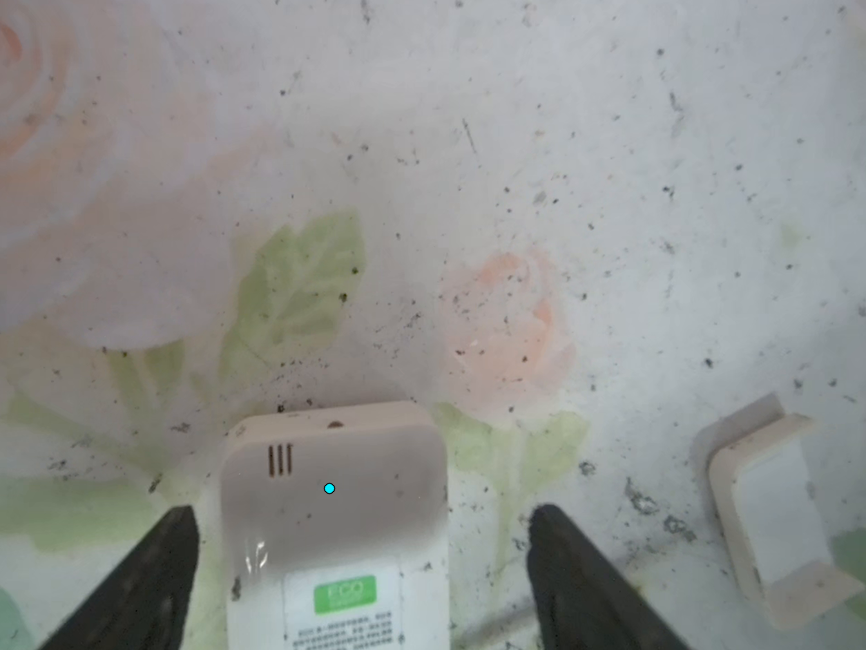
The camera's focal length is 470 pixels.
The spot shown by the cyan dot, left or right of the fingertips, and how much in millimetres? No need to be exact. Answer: 8 mm to the left
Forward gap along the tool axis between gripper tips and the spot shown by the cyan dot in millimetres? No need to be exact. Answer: About 14 mm
